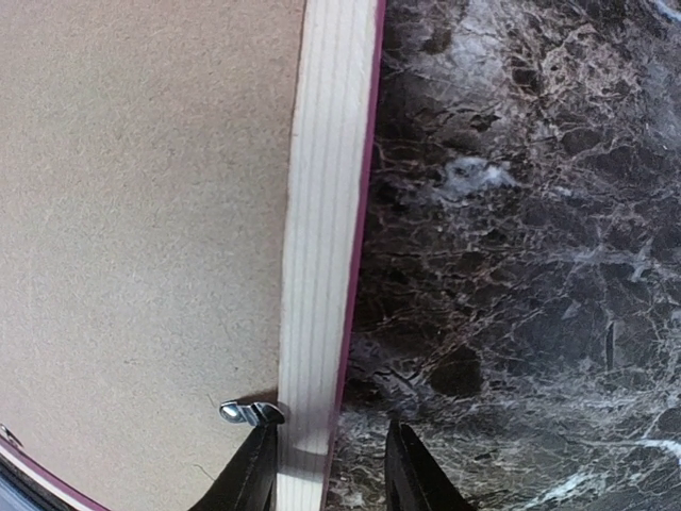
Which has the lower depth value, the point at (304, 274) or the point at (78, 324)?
That's the point at (304, 274).

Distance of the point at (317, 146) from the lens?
Its depth is about 7.9 cm.

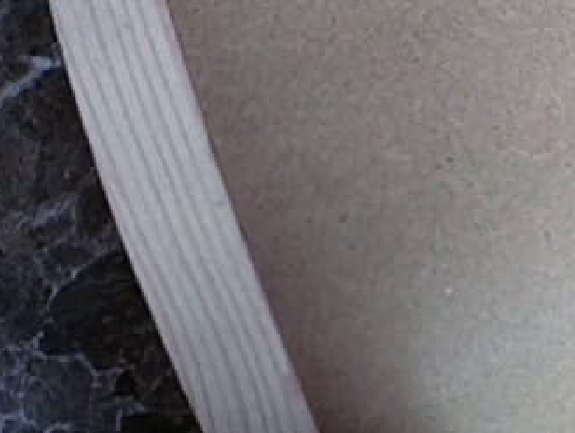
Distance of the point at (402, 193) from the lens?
Its depth is about 8.5 cm.

